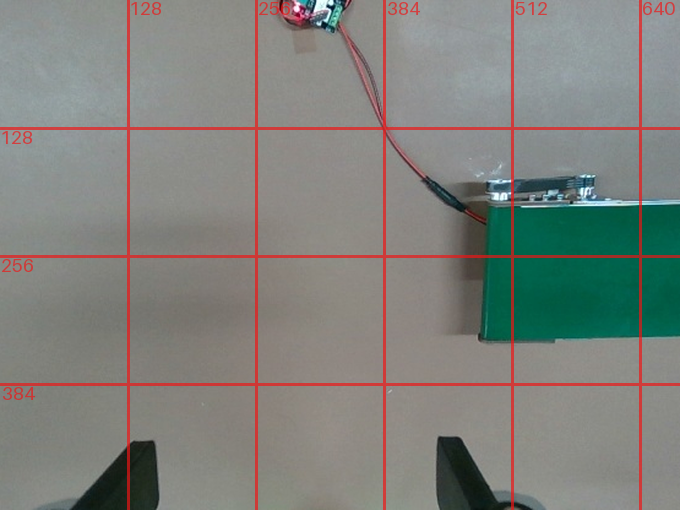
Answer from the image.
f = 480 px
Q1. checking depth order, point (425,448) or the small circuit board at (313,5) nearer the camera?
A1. The small circuit board at (313,5).

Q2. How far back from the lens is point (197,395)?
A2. 62.3 centimetres.

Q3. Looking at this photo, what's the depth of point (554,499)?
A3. 65.9 centimetres.

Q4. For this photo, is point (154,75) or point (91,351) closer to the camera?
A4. Point (154,75).

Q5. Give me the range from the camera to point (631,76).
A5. 52.5 centimetres.

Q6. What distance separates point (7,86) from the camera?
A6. 52.9 centimetres.

